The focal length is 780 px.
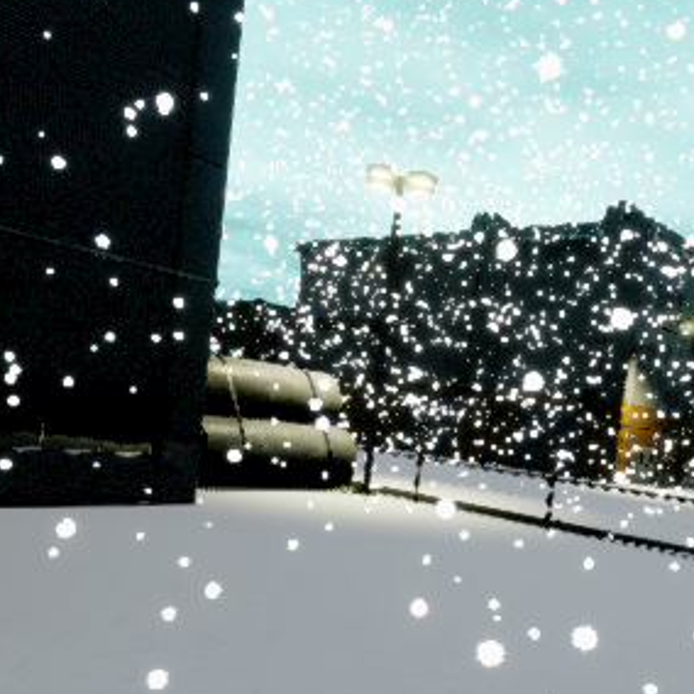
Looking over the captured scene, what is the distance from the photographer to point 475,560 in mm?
14381

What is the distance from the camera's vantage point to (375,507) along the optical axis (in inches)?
851

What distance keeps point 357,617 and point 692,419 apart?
1916 inches

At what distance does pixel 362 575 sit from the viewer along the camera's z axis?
39.8 feet

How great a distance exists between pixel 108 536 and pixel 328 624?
230 inches

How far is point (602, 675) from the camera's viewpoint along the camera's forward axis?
7773mm

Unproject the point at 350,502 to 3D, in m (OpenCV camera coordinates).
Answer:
(0.18, 4.51, 22.21)

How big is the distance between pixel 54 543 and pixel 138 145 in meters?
8.76

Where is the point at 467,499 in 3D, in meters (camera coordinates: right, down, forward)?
(4.02, 5.06, 24.94)

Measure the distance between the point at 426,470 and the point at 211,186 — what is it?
26206 millimetres

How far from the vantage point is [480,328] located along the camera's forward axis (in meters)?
54.0

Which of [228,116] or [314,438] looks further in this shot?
[314,438]

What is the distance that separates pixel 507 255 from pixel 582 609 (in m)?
6.72

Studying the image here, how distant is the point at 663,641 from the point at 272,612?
5130mm

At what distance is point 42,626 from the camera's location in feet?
27.1

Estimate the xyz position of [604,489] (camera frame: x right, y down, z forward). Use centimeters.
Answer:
(1458, 807, 4173)

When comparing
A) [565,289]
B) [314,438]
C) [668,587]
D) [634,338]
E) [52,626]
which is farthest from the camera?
[565,289]

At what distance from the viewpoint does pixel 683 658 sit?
342 inches

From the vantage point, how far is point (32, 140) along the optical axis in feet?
54.1

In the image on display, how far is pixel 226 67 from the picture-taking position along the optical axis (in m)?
19.0

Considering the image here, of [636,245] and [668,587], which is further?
[636,245]

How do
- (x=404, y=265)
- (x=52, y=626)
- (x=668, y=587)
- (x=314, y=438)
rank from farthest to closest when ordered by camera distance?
(x=404, y=265) > (x=314, y=438) > (x=668, y=587) > (x=52, y=626)
